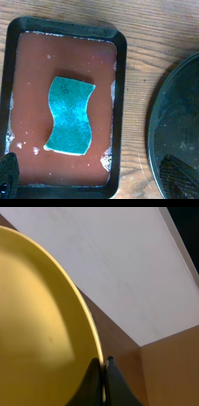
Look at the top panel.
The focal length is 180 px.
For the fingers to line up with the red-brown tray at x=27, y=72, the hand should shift 10.4 cm left.
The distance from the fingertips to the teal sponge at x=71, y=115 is 19.6 cm.
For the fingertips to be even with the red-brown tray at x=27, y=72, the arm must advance 21.7 cm.
